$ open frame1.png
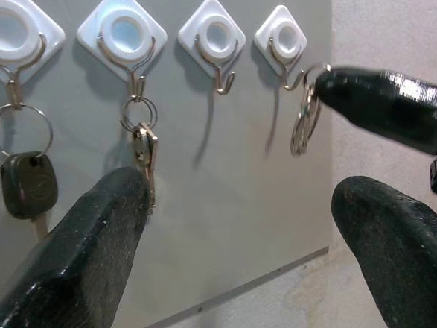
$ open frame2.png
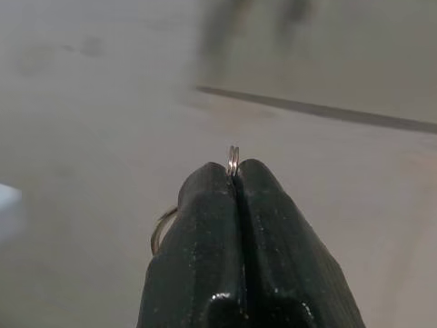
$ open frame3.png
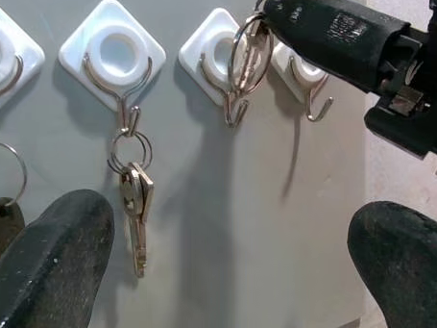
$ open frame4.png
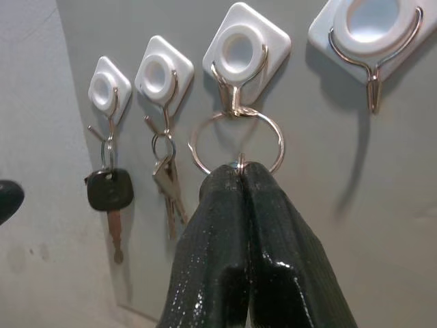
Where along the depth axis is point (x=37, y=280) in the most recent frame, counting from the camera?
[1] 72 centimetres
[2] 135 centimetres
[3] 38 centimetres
3
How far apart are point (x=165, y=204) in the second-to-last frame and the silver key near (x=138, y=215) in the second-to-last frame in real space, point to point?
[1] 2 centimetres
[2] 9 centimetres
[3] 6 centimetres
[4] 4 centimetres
1
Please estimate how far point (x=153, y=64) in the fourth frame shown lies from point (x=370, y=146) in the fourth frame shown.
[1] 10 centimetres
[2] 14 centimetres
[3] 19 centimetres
2
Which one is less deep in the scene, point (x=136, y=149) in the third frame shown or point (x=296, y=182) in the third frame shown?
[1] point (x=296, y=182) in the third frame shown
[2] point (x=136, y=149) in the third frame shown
2
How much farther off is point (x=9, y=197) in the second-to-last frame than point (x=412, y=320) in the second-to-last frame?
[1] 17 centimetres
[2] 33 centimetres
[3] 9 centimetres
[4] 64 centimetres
3
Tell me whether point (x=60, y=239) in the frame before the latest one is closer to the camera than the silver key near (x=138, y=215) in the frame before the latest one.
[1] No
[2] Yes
2
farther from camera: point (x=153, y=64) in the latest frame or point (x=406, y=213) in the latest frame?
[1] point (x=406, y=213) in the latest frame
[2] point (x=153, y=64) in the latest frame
2
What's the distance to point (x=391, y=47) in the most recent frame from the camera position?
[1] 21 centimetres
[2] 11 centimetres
2
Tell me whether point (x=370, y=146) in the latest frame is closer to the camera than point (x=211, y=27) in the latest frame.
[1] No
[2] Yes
2
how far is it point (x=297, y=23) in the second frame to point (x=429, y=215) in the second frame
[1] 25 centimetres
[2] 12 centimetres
1
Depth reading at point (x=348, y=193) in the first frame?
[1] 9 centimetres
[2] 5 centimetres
1
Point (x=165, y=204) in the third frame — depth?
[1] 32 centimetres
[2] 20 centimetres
2
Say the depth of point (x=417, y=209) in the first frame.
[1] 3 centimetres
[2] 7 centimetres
2
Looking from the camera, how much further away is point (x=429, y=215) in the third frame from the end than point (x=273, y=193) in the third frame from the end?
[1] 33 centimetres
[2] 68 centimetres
1
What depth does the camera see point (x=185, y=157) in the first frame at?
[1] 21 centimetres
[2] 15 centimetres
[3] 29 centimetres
1
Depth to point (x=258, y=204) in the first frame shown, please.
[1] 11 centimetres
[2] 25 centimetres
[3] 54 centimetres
2
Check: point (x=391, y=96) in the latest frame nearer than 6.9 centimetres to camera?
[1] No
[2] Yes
1
